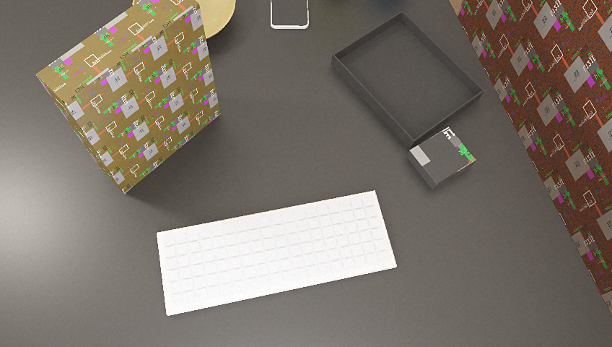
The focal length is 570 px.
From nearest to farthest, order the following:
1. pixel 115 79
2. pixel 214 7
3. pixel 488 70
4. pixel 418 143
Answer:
pixel 115 79 → pixel 418 143 → pixel 214 7 → pixel 488 70

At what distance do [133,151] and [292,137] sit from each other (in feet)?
0.889

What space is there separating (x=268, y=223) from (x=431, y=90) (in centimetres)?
39.2

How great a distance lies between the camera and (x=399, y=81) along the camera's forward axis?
104.7cm

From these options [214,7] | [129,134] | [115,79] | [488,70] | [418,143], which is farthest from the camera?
[488,70]

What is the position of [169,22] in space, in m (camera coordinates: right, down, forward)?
(-0.174, -0.193, 0.733)

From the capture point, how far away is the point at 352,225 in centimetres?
91.5

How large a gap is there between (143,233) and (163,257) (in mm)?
59

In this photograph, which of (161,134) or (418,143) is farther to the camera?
(418,143)

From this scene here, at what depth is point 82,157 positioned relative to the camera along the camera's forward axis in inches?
37.94

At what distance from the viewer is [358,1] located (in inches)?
44.21

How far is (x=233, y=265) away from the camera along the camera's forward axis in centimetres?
88.1

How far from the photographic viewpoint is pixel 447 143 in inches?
38.17

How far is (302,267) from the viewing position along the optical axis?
886mm

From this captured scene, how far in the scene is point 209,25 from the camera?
1.080m

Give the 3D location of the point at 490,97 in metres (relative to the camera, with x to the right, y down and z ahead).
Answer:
(0.336, -0.139, 1.044)

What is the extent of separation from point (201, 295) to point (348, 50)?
0.512 meters

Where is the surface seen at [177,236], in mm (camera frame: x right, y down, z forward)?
(-200, 98, 896)

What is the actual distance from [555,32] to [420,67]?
43.6 centimetres

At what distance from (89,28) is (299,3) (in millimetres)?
398

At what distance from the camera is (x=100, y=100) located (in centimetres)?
72.8
